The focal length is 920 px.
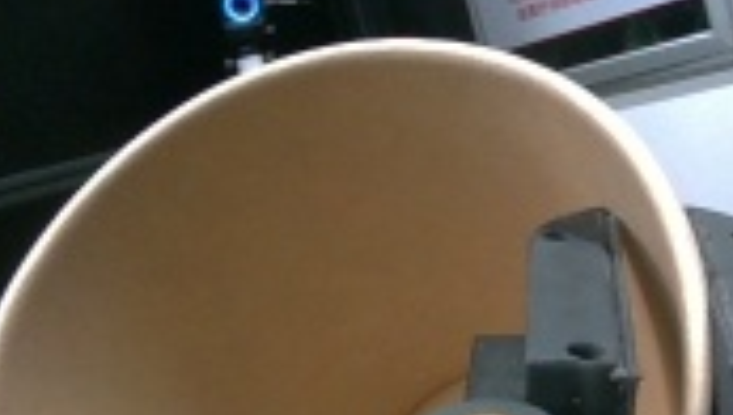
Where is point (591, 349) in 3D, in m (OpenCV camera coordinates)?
(0.019, 0.012, 0.077)

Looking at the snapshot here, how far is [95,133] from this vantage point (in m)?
1.503

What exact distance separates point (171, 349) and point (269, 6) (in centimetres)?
156.5

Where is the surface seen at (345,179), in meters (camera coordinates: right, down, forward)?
(-0.003, -0.005, 0.163)

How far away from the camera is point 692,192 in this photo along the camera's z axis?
1635mm

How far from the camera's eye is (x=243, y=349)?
16.9 cm

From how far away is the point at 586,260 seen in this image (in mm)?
92

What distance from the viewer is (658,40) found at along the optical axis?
1582mm

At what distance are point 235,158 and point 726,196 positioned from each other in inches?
62.29

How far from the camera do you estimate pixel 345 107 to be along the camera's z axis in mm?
148

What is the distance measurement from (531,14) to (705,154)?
43.7 centimetres

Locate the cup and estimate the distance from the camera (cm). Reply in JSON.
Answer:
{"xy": [285, 357], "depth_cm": 17.4}

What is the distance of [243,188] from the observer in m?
0.157

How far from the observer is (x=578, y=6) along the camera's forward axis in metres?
1.685
